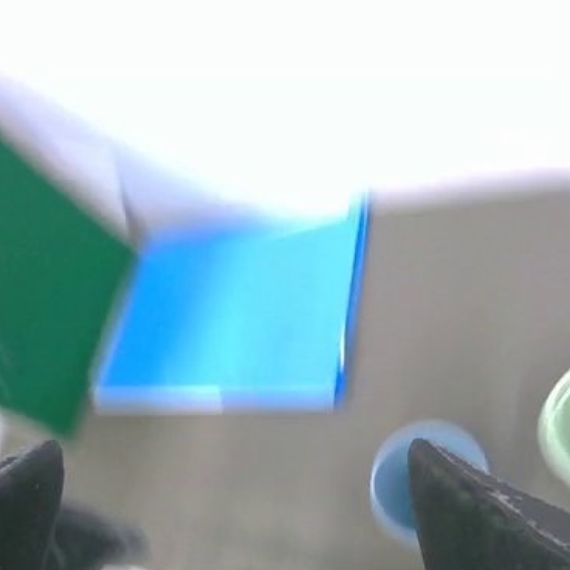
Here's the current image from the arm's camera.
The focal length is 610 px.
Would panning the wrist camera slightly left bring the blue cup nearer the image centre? no
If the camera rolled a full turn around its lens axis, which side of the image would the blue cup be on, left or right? right
